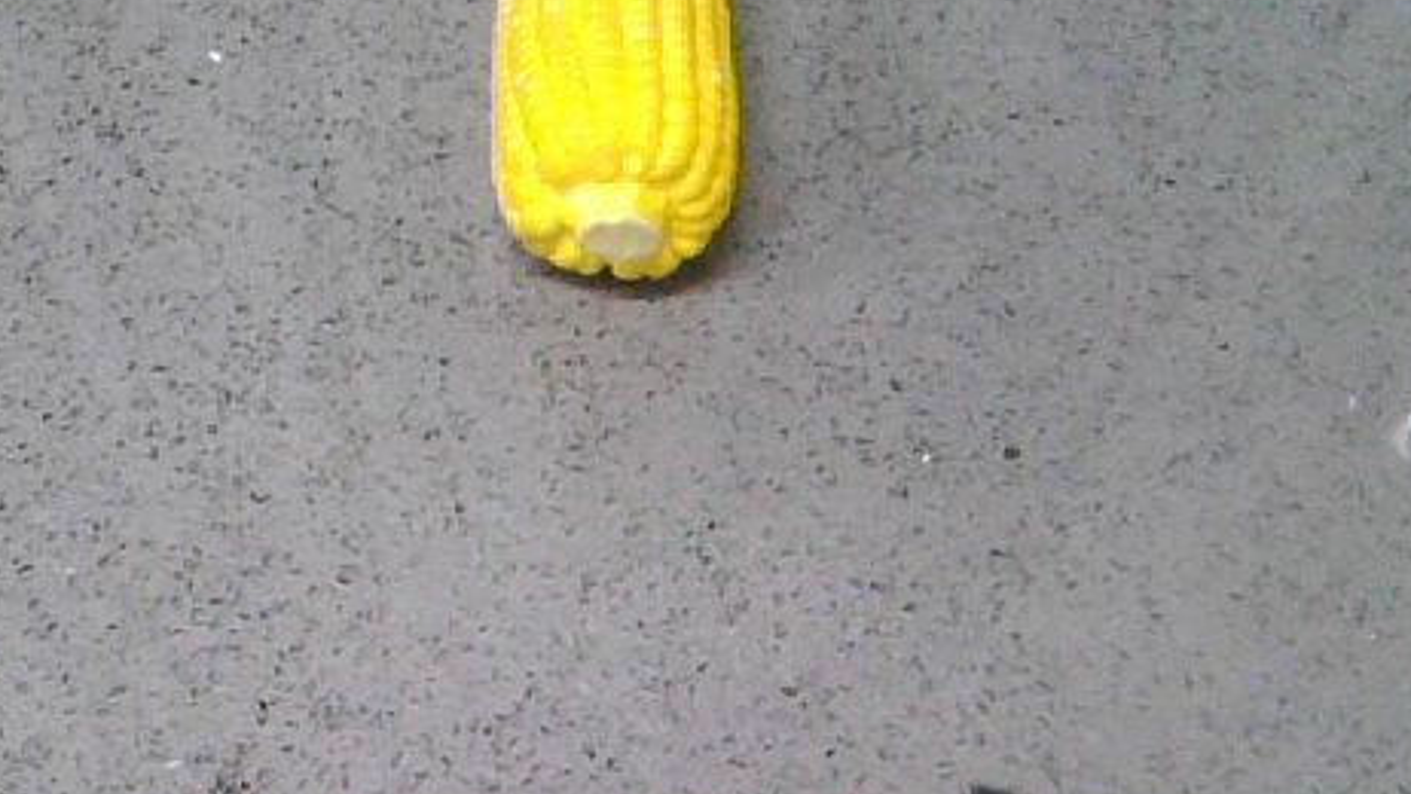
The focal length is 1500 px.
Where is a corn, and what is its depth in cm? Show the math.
Pixel: (615, 29)
Opposite edges: (496, 65), (734, 65)
Size in pixels = 734 - 496 = 238 px
Real size ≈ 4.9 cm
Distance = focal length · real size / size in pixels = 1500 · 4.9 / 238 = 30.9 cm
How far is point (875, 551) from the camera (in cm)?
29.7
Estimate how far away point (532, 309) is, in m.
0.326
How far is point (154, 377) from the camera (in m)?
0.315
